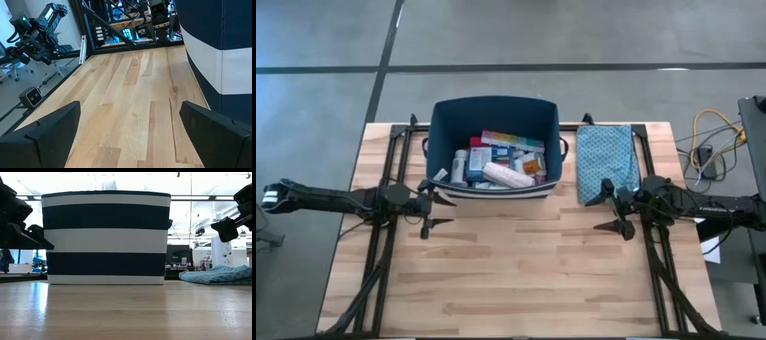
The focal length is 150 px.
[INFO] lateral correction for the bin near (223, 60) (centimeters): 11.3 to the right
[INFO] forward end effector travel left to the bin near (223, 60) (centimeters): 8.3
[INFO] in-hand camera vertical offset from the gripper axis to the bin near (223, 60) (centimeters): 1.8 up
